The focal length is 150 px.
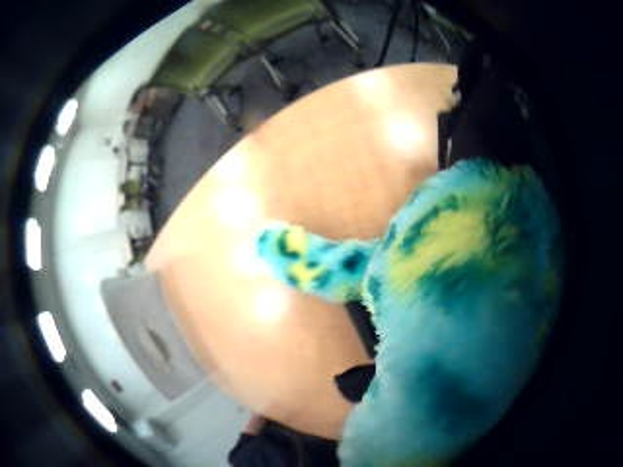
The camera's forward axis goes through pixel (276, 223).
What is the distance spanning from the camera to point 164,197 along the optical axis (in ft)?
6.274

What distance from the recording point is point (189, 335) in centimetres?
24.7

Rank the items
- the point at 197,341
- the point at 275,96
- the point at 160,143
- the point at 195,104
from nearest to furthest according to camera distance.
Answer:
1. the point at 197,341
2. the point at 275,96
3. the point at 195,104
4. the point at 160,143

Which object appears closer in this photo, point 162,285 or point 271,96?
point 162,285

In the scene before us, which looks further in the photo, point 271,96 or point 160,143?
point 160,143

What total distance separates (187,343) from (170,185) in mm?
2129

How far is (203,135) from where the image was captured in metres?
1.319

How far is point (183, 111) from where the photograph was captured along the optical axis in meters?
1.614

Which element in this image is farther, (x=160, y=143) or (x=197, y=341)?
(x=160, y=143)

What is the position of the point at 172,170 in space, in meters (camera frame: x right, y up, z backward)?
(-1.437, 0.735, -1.736)

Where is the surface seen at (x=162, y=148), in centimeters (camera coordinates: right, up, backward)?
(-194.0, 127.1, -198.4)

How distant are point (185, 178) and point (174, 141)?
0.821 meters

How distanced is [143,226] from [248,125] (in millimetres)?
2541

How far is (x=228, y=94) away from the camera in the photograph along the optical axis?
1036 mm

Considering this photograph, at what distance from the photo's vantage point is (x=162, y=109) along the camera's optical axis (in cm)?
169.9

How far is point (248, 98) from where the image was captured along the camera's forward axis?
38.84 inches

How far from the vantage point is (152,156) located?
7.426 feet

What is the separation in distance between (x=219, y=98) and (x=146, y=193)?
7.419 ft

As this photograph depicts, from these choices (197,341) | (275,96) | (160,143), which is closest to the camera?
(197,341)

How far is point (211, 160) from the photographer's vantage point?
125.5 centimetres

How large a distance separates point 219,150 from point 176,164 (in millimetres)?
952

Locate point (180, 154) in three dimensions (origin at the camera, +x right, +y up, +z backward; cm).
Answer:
(-123.4, 88.0, -160.2)

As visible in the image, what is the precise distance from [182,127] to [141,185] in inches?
44.76
